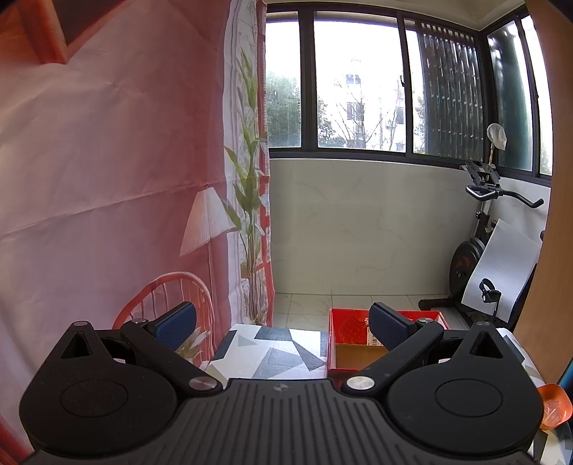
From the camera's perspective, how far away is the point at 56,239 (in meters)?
0.22

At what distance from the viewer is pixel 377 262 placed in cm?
189.0

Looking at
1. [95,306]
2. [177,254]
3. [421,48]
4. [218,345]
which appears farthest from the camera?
[421,48]

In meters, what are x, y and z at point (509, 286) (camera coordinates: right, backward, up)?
(1.213, -1.022, -0.241)

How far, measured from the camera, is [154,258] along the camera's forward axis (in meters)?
0.42

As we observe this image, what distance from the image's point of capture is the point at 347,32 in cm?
152.4

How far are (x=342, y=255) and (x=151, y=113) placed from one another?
1711 millimetres

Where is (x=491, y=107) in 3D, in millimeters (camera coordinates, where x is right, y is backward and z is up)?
(1698, -1452, 1082)

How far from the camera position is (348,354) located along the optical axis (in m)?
0.66

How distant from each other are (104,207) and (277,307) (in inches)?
66.62

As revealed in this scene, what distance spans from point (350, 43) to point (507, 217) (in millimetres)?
1671

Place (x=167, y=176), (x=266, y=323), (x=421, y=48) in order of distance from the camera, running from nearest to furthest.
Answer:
(x=167, y=176) → (x=266, y=323) → (x=421, y=48)

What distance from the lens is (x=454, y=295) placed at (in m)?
1.57

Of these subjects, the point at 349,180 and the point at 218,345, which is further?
the point at 349,180

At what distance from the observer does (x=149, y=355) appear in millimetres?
71

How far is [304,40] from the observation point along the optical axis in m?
1.58

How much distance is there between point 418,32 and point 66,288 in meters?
2.52

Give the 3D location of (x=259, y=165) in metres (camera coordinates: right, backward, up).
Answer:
(-0.077, -0.917, 0.270)

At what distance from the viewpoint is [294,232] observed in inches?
74.84

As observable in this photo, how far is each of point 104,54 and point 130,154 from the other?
162 mm

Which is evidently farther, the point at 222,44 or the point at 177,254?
the point at 222,44

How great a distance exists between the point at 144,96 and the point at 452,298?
6.639 feet

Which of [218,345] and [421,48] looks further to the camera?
[421,48]
